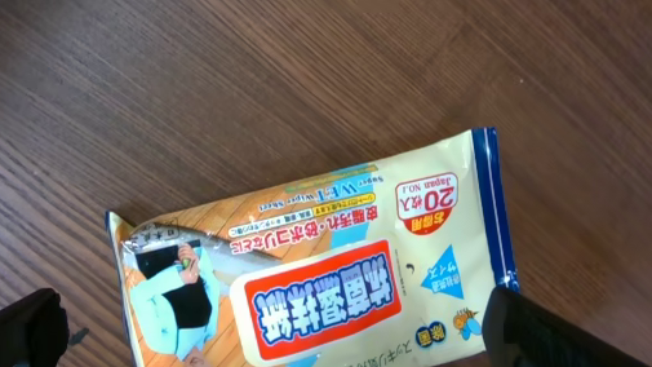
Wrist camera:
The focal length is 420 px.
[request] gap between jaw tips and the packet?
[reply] Approx. 12.4 cm
